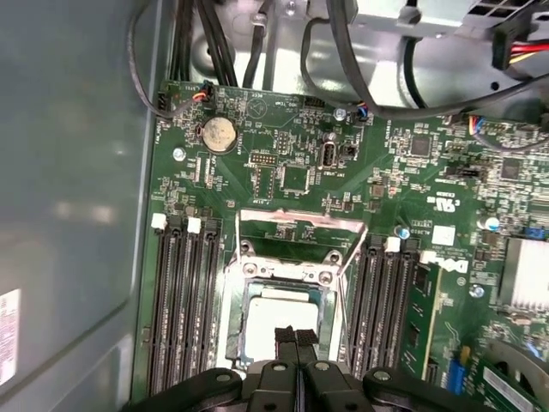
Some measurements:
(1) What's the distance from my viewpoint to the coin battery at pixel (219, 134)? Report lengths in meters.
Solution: About 0.201 meters.
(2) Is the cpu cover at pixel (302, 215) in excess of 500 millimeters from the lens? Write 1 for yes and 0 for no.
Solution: 0
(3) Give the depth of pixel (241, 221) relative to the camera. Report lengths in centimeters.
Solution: 20.9 centimeters from the camera.
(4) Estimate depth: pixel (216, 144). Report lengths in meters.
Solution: That's 0.201 meters.
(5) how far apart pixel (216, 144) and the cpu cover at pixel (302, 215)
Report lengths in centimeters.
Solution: Around 6.7 centimeters.
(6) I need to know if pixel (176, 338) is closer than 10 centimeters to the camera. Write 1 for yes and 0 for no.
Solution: 0
